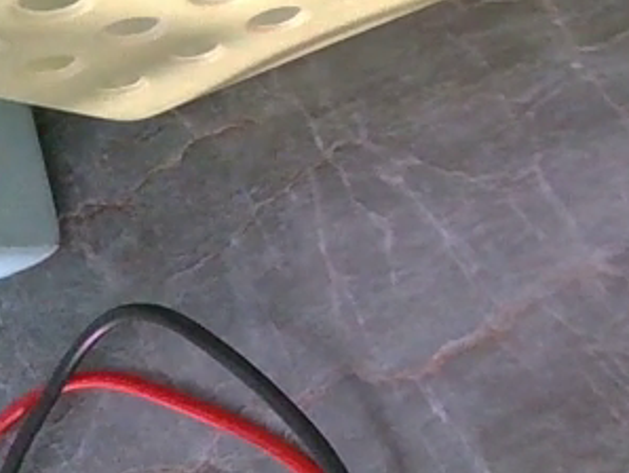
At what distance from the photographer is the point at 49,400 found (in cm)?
16.8

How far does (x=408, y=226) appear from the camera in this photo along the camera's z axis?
5.58 inches

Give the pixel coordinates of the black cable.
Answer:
(243, 370)

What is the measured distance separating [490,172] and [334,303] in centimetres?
3.6

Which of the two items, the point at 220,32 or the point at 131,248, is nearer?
the point at 220,32

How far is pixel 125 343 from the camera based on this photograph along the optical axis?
6.54 inches

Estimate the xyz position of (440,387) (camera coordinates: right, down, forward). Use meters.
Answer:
(0.021, 0.026, 0.138)

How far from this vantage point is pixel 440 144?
0.14 meters

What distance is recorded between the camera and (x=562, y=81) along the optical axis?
0.13 m

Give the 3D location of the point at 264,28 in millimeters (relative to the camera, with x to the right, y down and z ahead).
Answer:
(-7, -31, 129)

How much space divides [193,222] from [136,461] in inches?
1.89

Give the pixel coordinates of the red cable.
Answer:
(157, 398)

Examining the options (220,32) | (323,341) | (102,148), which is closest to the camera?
(220,32)

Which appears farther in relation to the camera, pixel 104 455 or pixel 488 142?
pixel 104 455

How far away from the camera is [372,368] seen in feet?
0.47

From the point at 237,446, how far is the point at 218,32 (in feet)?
0.24

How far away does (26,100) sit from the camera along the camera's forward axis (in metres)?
0.14

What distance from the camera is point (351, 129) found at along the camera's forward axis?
0.482ft

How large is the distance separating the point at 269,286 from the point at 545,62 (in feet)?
0.20
